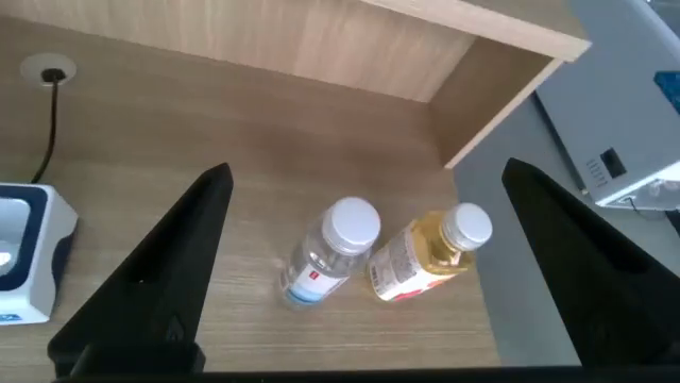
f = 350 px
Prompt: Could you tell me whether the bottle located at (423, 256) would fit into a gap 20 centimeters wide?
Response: yes

